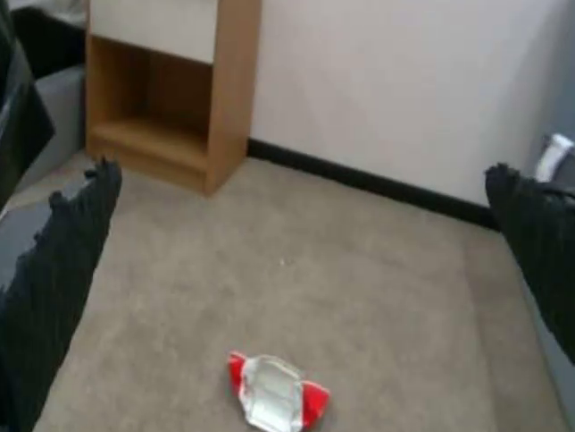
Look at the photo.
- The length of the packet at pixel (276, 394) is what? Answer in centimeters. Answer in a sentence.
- I'd put the packet at pixel (276, 394) at 14.2 cm.
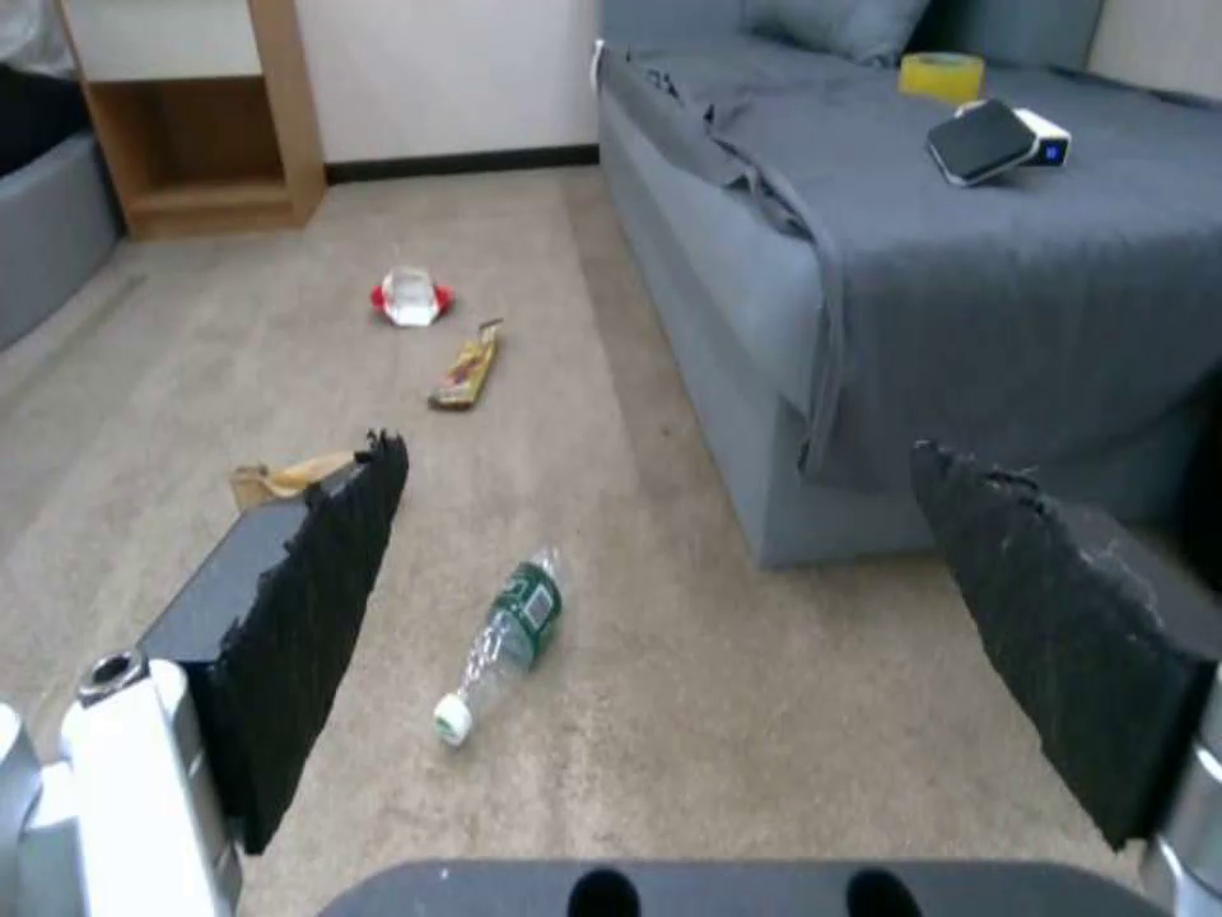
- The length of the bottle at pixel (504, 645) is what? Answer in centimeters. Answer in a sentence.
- I'd put the bottle at pixel (504, 645) at 22.1 cm.
